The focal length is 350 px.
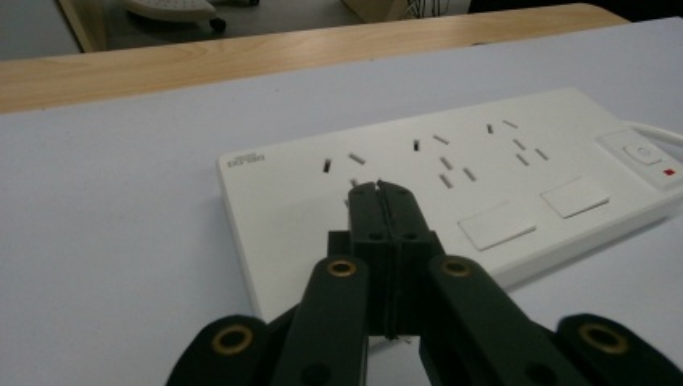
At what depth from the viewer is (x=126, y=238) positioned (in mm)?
143

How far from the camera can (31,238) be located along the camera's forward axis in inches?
5.47

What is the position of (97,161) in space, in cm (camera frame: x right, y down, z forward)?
(-11.8, -1.5, 16.8)

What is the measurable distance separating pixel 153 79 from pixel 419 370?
25.2cm

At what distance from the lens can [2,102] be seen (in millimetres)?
218

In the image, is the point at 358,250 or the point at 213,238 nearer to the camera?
the point at 358,250

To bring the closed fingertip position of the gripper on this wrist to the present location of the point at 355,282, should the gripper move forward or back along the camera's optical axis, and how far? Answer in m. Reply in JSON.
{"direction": "back", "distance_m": 0.045}

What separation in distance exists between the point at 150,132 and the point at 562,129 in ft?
0.71

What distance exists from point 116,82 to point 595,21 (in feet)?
1.62

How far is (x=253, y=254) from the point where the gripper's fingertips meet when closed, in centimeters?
4.1

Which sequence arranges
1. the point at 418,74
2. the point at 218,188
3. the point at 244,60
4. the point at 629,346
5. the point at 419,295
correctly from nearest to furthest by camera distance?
the point at 629,346 → the point at 419,295 → the point at 218,188 → the point at 418,74 → the point at 244,60

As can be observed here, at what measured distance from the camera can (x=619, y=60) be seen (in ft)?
0.98

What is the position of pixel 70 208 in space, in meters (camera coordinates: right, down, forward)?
(-0.117, 0.006, 0.150)

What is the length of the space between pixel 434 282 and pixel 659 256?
0.536ft

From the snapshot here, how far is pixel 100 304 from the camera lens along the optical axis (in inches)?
4.92

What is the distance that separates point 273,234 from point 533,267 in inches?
4.06

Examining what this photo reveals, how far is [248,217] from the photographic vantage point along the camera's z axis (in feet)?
0.41

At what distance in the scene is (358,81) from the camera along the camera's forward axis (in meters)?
0.23

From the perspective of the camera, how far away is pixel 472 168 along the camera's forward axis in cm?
15.4

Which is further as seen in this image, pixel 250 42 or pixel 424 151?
pixel 250 42

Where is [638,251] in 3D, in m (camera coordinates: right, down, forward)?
(0.141, 0.028, 0.165)

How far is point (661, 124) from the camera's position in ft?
0.79

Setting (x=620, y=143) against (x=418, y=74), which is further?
(x=418, y=74)

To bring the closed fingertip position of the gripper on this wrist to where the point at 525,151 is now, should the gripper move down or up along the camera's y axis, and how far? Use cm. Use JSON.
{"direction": "up", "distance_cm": 2.7}

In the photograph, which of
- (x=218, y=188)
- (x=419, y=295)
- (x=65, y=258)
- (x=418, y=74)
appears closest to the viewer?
(x=419, y=295)

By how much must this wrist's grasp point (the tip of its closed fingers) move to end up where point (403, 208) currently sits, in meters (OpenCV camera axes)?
(0.007, -0.004, -0.022)

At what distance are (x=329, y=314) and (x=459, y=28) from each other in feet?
1.21
